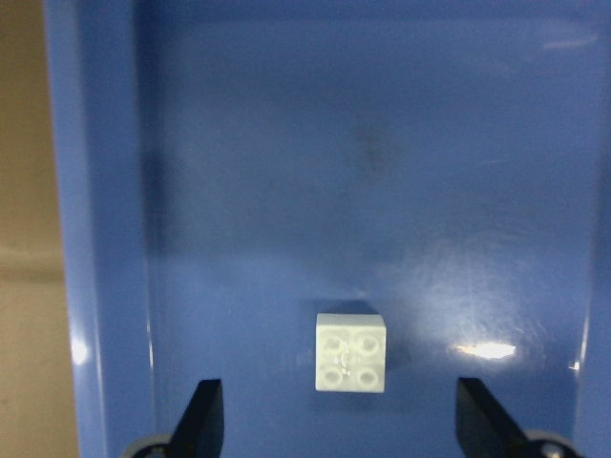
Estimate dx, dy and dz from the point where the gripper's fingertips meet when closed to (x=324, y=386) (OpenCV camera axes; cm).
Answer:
(-0.4, 2.1, 6.3)

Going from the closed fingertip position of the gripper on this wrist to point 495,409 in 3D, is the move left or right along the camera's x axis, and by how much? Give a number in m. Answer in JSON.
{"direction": "right", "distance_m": 0.041}

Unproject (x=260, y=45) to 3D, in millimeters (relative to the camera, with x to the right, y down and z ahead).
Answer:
(-24, -95, 227)

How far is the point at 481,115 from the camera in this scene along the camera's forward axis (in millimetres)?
225

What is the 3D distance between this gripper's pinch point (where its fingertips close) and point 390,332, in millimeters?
87

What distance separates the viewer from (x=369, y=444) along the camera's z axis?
0.819 ft

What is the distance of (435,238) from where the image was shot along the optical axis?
234 mm

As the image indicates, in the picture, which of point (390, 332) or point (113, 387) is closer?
point (113, 387)

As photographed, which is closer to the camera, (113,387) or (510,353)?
(113,387)

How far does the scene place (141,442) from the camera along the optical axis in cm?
23.9

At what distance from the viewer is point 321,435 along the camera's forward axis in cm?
25.1

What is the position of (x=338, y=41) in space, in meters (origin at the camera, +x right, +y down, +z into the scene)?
(0.015, -0.096, 0.224)

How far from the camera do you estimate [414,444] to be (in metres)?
0.248

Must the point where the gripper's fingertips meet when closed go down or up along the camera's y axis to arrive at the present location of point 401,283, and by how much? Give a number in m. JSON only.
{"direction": "up", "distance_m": 0.029}

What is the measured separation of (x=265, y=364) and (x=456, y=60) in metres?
0.190

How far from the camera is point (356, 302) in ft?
0.788

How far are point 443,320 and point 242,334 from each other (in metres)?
0.110

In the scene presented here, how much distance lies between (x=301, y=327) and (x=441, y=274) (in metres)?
0.081

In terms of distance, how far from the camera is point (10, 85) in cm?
23.7

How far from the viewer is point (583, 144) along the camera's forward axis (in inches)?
8.81

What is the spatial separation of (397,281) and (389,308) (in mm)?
15

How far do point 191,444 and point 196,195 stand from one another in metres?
0.149

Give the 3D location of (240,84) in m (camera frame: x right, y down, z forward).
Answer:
(-0.035, -0.076, 0.229)

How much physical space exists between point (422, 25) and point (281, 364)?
19.3 cm
